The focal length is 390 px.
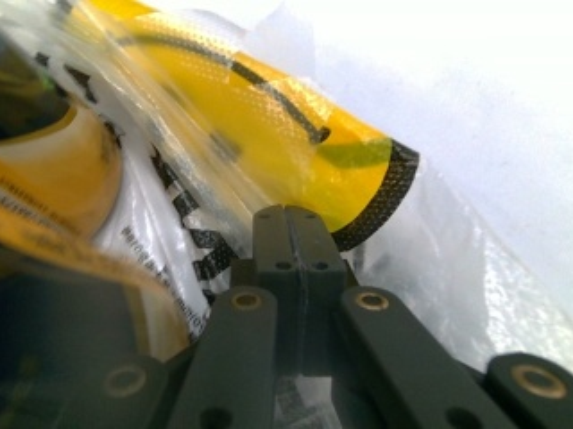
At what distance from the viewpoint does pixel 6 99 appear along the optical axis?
0.077m

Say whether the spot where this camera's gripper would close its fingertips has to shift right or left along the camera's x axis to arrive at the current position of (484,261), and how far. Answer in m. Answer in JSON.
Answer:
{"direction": "right", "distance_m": 0.048}

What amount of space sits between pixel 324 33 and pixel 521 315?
11.5 centimetres

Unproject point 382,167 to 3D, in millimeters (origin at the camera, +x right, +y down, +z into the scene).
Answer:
(23, -12, 99)

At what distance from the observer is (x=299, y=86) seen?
112 mm

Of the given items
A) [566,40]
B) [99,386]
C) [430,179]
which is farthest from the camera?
[566,40]

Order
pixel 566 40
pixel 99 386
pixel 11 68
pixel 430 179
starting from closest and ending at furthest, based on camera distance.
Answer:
pixel 99 386 → pixel 11 68 → pixel 430 179 → pixel 566 40

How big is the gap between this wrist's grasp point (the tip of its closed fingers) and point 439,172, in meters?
0.051

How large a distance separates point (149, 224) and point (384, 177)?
0.202 feet

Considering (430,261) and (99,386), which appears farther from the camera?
(430,261)

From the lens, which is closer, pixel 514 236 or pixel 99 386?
pixel 99 386

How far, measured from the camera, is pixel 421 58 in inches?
5.58

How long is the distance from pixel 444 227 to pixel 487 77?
0.068 m

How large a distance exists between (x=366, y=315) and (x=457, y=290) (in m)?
0.038

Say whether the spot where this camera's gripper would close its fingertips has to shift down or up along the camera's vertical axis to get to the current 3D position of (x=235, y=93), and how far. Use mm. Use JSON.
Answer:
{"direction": "up", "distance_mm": 42}

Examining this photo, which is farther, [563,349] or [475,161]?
[475,161]

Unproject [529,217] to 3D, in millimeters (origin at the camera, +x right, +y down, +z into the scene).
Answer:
(69, 1, 118)

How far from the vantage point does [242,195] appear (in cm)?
10.9

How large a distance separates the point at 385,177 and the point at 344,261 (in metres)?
0.025

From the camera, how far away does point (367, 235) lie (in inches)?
3.85

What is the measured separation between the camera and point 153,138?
113mm

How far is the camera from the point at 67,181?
0.097m

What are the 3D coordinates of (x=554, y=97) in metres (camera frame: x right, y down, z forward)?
(0.085, -0.038, 0.132)

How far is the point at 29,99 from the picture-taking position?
0.084 m

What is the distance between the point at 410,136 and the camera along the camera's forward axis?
13.0cm

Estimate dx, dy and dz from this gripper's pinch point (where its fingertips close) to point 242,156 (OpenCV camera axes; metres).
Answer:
(-0.011, -0.024, 0.002)

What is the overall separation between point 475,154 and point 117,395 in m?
0.119
